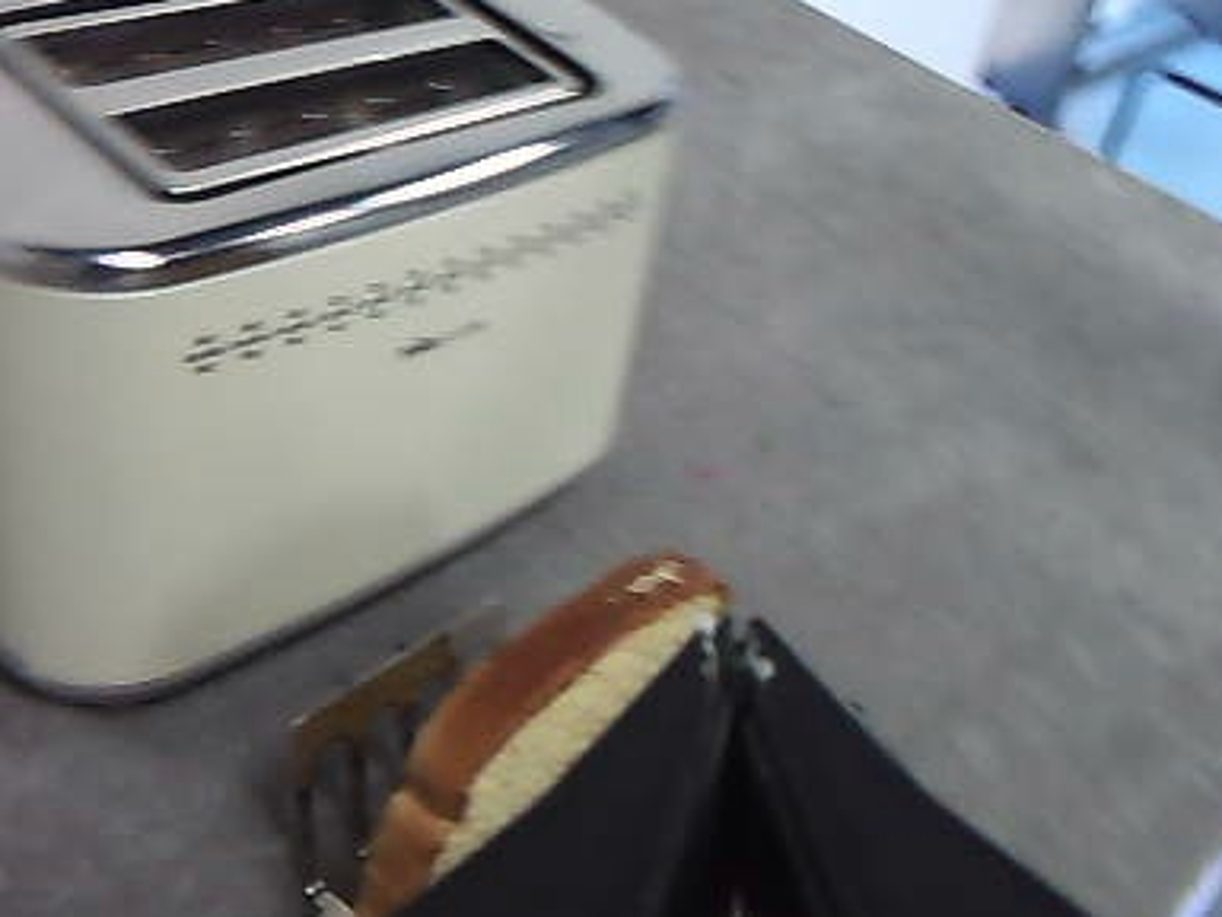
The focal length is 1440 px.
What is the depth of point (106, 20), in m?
0.456
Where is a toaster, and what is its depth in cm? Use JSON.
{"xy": [246, 262], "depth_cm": 38.0}
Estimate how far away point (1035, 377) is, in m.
0.739
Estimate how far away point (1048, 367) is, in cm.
74.7
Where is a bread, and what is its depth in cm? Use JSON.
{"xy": [552, 692], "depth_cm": 33.6}
